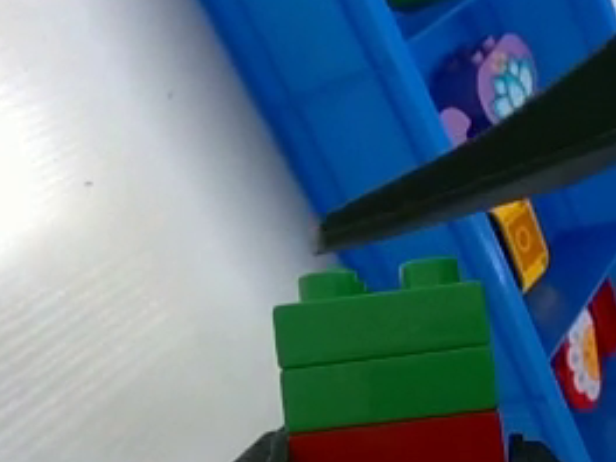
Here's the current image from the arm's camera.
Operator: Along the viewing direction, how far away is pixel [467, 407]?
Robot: 130 millimetres
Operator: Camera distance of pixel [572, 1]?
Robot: 494 millimetres
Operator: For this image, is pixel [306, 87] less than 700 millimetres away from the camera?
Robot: yep
